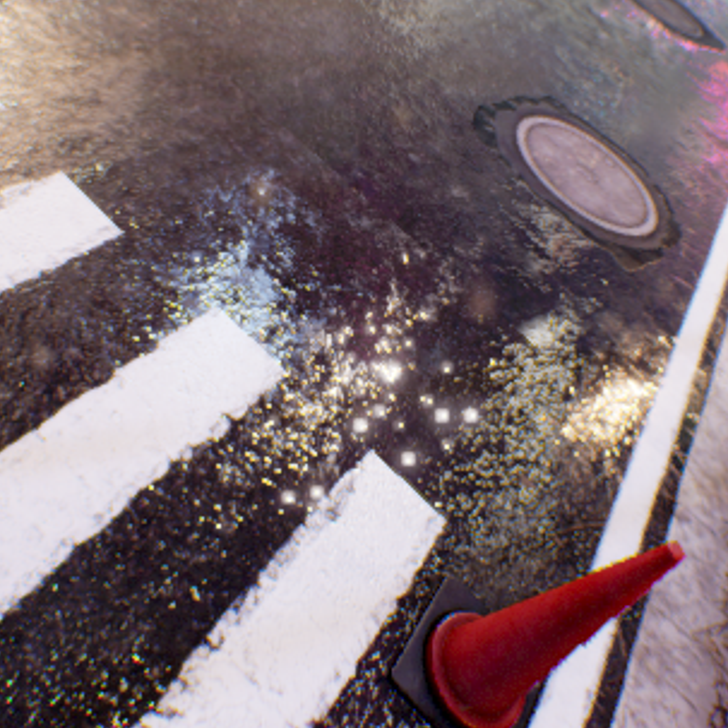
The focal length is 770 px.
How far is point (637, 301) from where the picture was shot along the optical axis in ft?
13.4

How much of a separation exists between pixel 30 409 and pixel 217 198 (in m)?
1.20

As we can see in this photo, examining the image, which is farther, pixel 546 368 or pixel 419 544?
pixel 546 368

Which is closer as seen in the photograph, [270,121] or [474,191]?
[270,121]

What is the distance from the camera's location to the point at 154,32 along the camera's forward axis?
11.3 feet

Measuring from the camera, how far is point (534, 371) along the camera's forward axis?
131 inches

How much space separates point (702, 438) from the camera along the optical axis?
11.8 ft

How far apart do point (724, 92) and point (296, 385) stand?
6553mm

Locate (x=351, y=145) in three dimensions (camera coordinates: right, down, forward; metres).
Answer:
(-0.06, -1.09, 3.68)

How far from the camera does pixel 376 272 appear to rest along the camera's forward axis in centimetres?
321

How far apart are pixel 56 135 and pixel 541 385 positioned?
218 centimetres

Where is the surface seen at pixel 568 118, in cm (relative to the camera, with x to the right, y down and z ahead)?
(141, -170, 511)

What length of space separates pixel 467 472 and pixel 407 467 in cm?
25

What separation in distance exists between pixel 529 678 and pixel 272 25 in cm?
339

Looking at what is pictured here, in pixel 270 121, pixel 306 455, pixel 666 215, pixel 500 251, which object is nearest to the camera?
pixel 306 455

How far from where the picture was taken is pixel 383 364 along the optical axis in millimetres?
2924

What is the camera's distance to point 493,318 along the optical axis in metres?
3.41

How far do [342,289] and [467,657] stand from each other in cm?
140

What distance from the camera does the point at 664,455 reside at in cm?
341

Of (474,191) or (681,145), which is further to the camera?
(681,145)

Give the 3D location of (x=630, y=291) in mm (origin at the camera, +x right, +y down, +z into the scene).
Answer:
(1419, -406, 4100)

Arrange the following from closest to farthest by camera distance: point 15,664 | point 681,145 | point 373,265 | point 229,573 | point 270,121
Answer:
point 15,664 < point 229,573 < point 373,265 < point 270,121 < point 681,145

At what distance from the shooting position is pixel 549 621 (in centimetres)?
202
